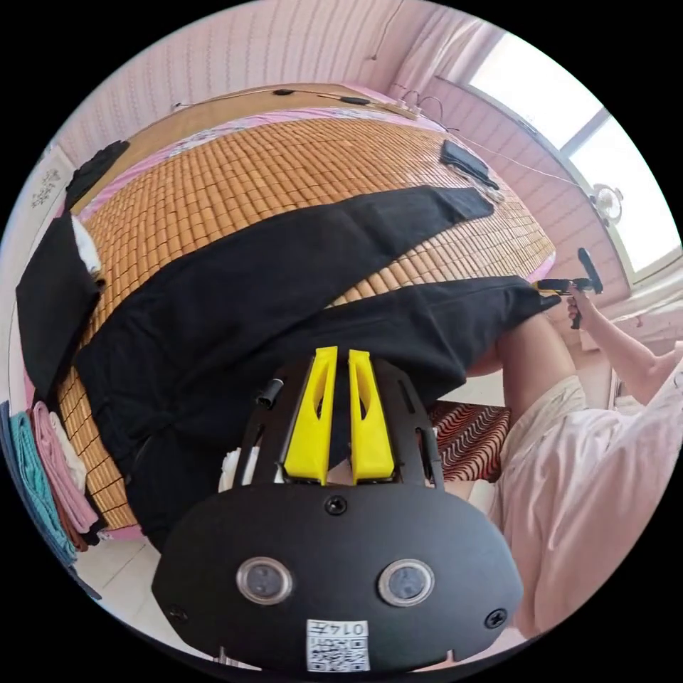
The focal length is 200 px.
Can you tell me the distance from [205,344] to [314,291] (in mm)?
165

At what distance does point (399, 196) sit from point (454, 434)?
555 millimetres

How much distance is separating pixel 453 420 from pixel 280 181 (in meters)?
0.684

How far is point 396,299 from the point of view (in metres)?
0.290

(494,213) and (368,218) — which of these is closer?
(368,218)

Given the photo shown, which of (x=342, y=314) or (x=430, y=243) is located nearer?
(x=342, y=314)

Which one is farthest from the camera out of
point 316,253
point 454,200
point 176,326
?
point 454,200

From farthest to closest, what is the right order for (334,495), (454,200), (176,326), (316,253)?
(454,200) → (316,253) → (176,326) → (334,495)

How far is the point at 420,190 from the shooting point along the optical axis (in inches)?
15.10

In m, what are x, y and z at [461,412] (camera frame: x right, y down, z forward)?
(0.311, 0.168, 0.460)

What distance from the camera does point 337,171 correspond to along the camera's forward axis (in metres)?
0.348

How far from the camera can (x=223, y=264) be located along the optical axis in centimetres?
24.6

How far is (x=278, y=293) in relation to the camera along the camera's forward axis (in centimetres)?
25.8

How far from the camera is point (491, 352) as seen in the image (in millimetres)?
485

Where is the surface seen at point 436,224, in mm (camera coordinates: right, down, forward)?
(202, -270, 360)

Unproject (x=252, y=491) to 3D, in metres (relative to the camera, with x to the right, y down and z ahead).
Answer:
(-0.028, 0.043, 0.048)

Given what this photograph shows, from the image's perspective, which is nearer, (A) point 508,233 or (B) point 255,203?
(B) point 255,203

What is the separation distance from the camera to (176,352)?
20.7 cm

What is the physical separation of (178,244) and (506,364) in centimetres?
76.2

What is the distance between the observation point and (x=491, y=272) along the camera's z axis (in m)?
0.371

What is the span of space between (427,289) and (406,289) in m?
0.041

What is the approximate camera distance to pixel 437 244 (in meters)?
0.345

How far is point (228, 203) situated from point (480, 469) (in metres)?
0.692
